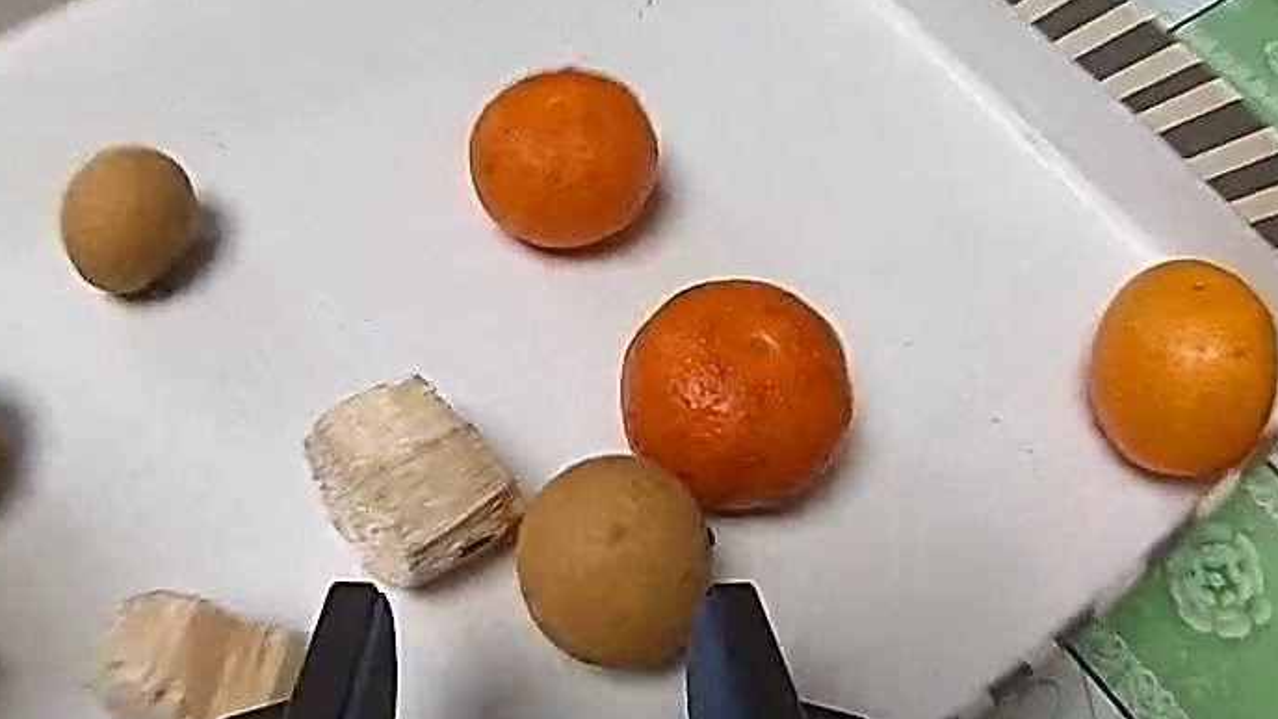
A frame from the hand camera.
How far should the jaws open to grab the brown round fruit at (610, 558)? 1.0 inches
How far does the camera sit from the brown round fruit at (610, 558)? 5.4 inches
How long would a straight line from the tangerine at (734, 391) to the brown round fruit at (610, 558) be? 1.1 inches
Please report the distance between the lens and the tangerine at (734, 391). 5.9 inches
